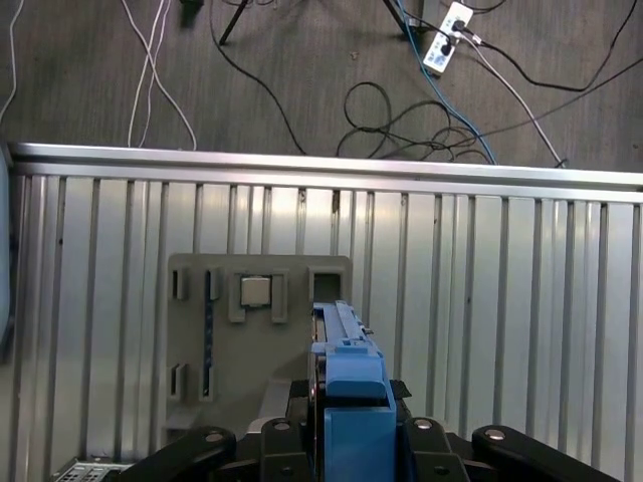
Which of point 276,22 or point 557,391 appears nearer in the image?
point 557,391

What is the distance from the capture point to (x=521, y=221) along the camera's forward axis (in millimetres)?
470

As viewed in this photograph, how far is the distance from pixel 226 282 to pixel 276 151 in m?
0.94

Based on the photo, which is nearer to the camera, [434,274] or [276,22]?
[434,274]

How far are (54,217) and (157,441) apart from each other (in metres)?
0.29

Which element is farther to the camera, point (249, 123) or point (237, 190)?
point (249, 123)

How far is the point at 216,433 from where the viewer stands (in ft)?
0.36

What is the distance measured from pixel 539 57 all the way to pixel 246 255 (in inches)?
54.48

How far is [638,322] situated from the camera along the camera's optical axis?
0.47 m

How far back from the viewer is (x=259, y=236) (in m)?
0.46

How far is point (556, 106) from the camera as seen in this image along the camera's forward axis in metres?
1.35

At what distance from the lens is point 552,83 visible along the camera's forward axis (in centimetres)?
134.6

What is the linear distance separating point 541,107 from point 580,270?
3.609 ft

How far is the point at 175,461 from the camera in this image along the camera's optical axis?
0.314ft

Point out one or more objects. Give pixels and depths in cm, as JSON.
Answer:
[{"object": "small square silver chip", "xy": [253, 291], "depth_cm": 44.4}, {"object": "blue side rail", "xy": [355, 404], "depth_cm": 12.3}, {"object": "slatted table", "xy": [502, 302], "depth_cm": 46.8}, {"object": "grey holder", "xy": [256, 332], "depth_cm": 45.2}, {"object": "floor", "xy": [402, 100], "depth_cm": 132.5}]

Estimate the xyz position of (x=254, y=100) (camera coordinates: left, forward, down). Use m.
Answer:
(0.213, 1.318, -0.479)

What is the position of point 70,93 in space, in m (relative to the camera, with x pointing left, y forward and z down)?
(0.826, 1.312, -0.505)

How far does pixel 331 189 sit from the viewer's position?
0.47 meters
